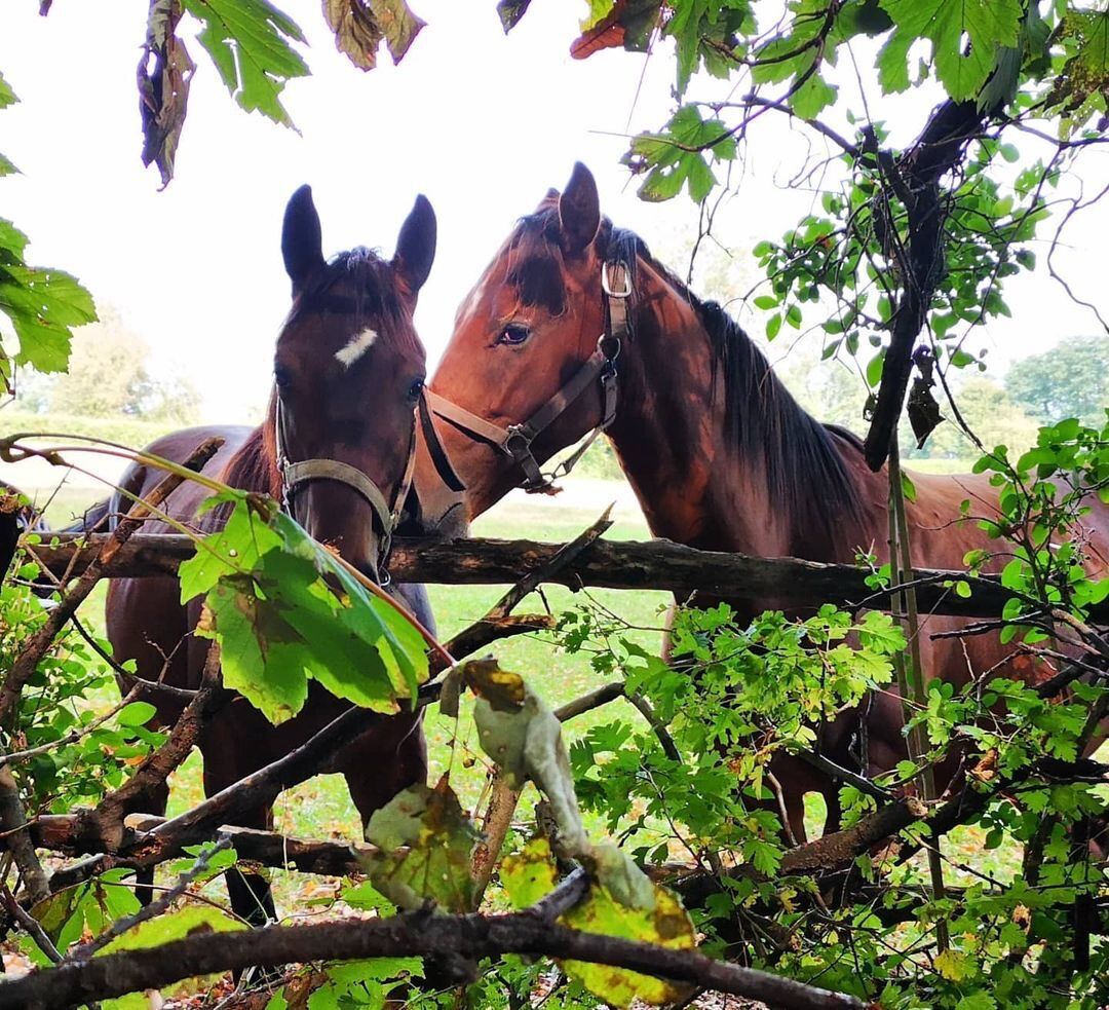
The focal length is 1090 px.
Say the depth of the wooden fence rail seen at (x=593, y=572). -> 1.784 metres
